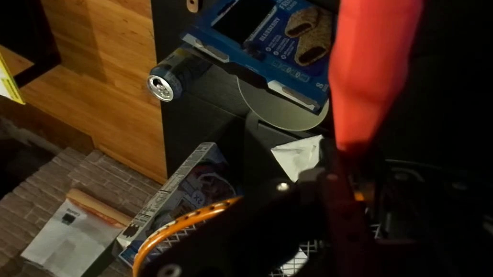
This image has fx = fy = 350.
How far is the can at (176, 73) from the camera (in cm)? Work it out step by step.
Actual size ≈ 6.6 cm
Endpoints: (163, 60), (189, 86)
Size in pixels = √((189 - 163)² + (86 - 60)²) = 37 px
Depth = focal length · actual size / size in pixels = 350 · 6.6 / 37 = 62.4 cm
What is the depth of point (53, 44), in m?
2.445
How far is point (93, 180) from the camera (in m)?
3.405
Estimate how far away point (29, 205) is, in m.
3.127
